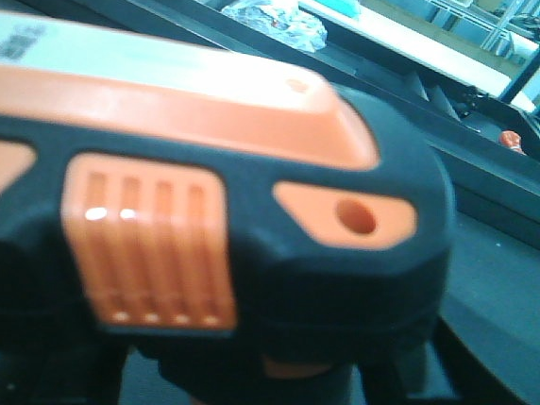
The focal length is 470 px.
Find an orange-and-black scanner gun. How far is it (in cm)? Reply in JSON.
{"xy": [188, 204], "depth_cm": 5.8}
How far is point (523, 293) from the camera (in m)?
0.599
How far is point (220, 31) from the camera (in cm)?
91.8
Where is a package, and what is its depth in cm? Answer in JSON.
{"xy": [270, 12], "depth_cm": 131.3}
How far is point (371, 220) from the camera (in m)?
0.061
